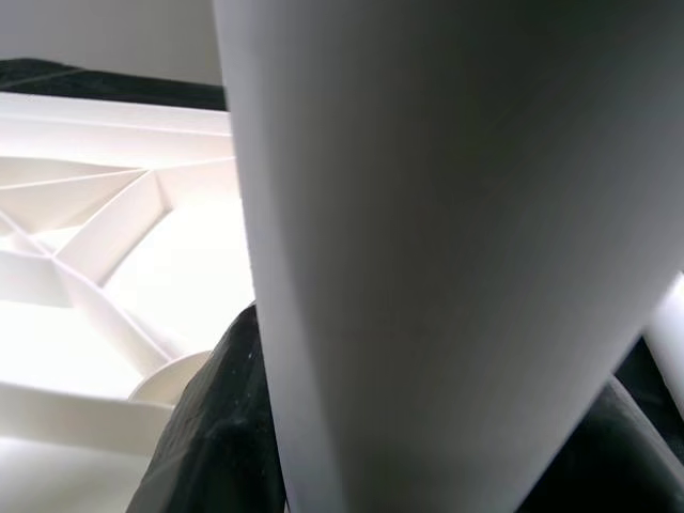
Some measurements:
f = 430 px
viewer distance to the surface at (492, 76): 4.0 cm
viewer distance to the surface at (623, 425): 6.1 cm
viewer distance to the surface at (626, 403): 6.4 cm
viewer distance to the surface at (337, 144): 4.6 cm
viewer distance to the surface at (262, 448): 6.0 cm
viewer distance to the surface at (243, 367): 6.4 cm
